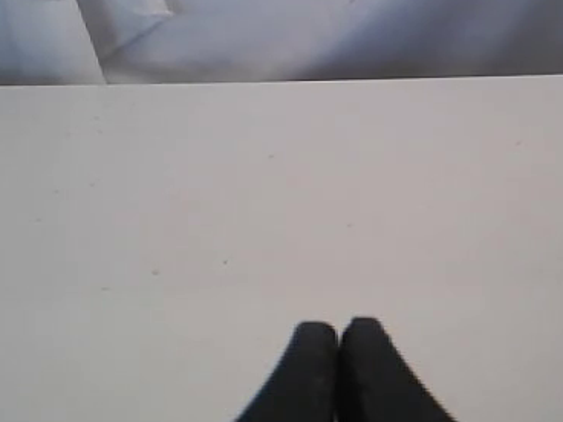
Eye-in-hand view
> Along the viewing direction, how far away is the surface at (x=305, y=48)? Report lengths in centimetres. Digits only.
83.8
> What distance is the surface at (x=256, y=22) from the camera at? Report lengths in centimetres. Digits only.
83.2
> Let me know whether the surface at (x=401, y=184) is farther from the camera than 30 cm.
Yep.
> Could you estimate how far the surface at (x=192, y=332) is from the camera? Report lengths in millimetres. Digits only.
413
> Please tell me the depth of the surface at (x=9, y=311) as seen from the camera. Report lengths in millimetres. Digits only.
446
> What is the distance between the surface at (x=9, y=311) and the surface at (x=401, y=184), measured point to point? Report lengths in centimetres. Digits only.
26.3
